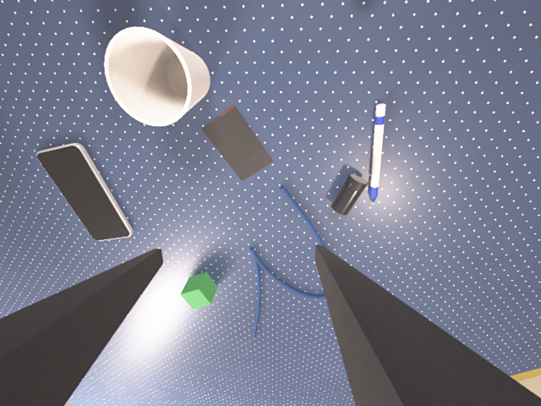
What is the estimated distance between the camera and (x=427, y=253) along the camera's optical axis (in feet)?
1.215

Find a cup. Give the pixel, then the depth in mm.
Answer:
(154,76), 262 mm

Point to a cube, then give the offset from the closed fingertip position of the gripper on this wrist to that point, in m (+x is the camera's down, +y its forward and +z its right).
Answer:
[199,290], offset (0.120, 0.279, -0.103)

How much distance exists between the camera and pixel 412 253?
37.3cm

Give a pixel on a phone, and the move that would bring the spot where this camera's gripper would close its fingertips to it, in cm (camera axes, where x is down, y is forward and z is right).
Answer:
[85, 191], offset (-4.4, 24.2, -26.4)

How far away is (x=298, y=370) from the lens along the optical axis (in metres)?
0.566

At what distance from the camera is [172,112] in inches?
9.91

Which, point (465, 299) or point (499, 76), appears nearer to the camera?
point (499, 76)

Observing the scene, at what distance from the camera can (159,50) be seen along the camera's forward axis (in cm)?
24.3

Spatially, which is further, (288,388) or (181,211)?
(288,388)

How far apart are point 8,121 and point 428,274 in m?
0.659

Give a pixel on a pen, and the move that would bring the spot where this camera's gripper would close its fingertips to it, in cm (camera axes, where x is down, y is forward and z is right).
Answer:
(377,150), offset (-8.9, 16.8, 14.6)

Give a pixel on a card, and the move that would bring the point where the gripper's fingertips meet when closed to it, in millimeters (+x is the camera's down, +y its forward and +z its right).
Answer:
(237, 143), offset (-104, 190, -26)

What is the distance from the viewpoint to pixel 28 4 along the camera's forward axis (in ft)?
0.867

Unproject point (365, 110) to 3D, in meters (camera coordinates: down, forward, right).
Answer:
(-0.108, 0.282, 0.111)

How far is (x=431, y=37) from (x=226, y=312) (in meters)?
0.521

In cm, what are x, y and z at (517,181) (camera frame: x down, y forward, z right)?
(-2.7, 30.4, 31.0)

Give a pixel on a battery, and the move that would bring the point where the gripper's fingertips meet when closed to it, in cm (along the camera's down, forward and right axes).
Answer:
(348, 194), offset (-3.8, 18.3, 11.6)

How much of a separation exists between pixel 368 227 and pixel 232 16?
314 millimetres

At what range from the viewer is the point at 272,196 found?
0.349 m

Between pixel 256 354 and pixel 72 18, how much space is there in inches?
25.41

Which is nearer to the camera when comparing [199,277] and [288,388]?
[199,277]

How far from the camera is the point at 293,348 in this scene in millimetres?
524
